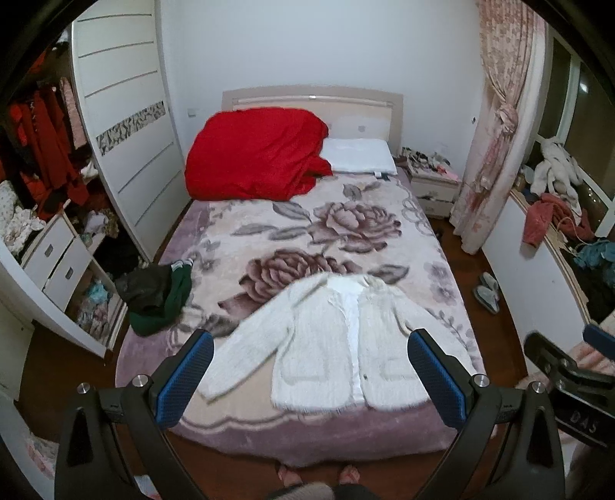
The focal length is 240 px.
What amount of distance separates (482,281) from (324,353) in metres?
1.35

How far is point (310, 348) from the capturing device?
0.71 meters

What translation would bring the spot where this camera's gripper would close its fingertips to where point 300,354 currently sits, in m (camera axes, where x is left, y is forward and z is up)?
(0.009, 0.562, -0.245)

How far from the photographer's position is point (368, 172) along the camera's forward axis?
4.606 ft

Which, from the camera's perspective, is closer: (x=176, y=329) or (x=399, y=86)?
(x=176, y=329)

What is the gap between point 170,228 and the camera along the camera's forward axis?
5.807 feet

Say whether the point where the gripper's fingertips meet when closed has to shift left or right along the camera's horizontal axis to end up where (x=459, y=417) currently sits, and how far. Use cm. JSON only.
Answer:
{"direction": "right", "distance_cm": 5.7}

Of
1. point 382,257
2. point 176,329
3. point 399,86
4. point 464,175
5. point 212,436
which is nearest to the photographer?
point 212,436

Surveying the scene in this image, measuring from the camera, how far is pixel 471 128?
1.32 metres

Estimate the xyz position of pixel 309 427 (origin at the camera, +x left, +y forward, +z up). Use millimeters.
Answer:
(-17, 560, -467)

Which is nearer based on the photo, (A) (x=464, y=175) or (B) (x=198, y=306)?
(B) (x=198, y=306)

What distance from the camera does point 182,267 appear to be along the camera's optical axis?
3.019 ft

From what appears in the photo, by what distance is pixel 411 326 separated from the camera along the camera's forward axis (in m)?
0.75

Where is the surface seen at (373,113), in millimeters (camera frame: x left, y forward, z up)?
(-489, 1367, 1038)

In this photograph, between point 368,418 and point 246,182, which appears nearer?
point 368,418

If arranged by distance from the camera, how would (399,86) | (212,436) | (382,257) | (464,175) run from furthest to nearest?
(464,175) → (399,86) → (382,257) → (212,436)

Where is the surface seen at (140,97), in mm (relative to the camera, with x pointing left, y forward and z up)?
(1110, 1029, 1124)

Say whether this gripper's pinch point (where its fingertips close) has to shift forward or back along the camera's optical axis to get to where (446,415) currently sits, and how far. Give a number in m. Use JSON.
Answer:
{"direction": "back", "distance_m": 0.063}

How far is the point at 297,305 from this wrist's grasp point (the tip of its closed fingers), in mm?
684

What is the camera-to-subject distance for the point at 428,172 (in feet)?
4.86

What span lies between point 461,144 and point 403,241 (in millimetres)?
1262

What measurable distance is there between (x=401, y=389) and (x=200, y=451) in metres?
0.85

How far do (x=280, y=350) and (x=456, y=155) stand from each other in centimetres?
197.0

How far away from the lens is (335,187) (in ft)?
4.31

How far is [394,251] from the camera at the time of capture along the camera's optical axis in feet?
3.33

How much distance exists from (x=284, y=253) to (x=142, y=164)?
4.137ft

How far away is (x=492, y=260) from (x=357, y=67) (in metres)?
1.67
